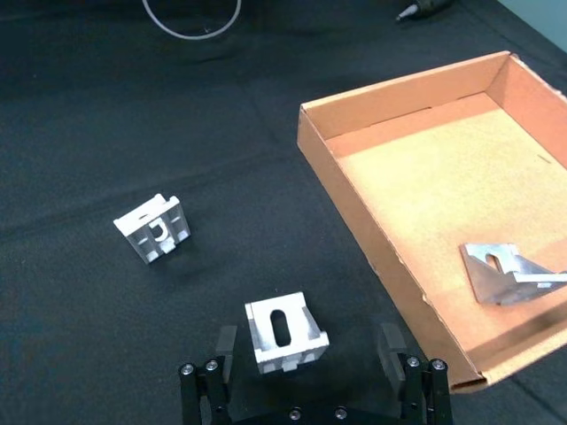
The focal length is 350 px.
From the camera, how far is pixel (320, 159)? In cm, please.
25.1 cm
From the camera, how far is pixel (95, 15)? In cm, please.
36.0 cm
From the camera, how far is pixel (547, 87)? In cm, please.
28.0 cm
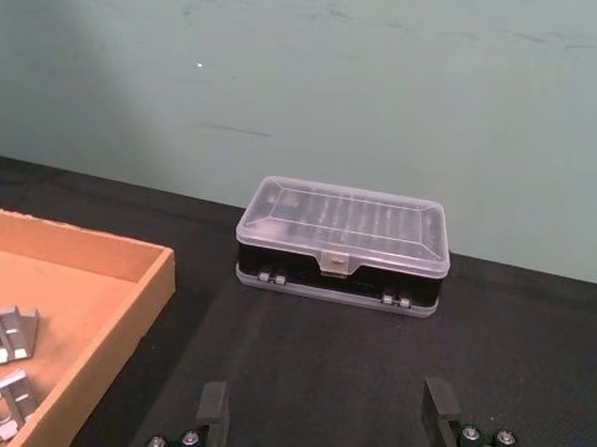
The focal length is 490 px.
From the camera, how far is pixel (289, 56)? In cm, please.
64.3 cm
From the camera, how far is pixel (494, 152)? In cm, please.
63.4 cm
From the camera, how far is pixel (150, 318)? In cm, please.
32.7 cm
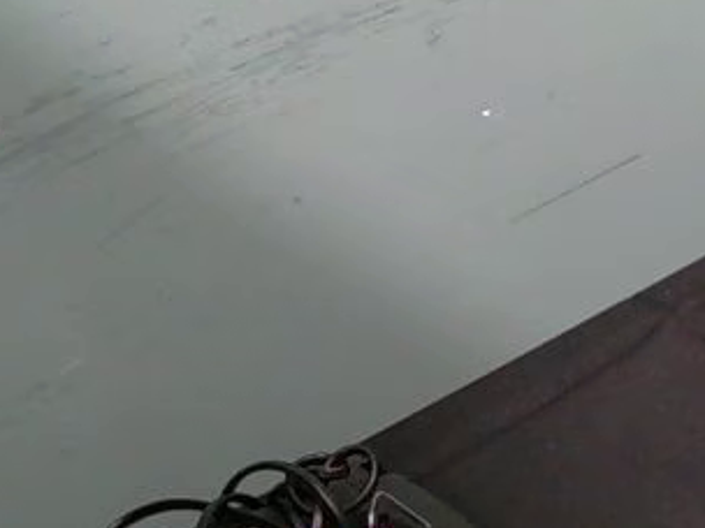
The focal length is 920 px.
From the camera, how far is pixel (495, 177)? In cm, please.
70.3 cm
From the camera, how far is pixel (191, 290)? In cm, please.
68.9 cm
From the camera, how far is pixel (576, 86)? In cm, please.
69.1 cm
